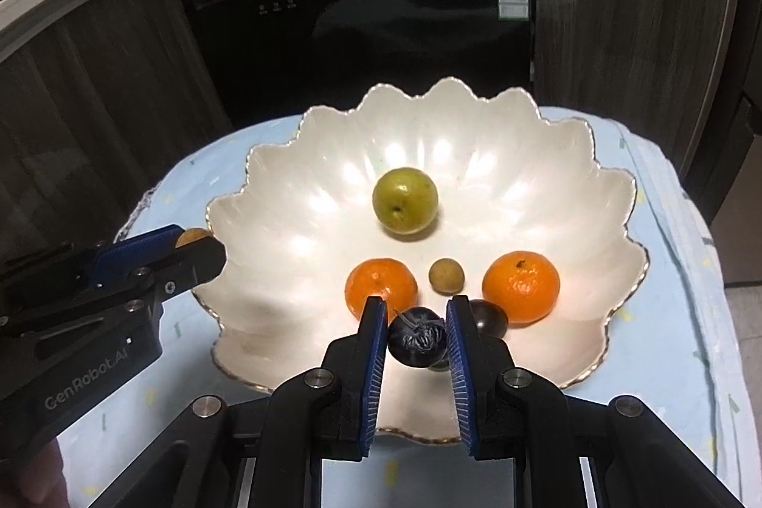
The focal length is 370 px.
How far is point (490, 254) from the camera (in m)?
0.26
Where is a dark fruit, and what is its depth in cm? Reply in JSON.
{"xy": [415, 334], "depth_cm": 11.8}
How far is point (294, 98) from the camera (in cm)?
64.0
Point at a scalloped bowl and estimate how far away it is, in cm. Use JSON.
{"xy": [520, 180], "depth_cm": 28.7}
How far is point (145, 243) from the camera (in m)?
0.14
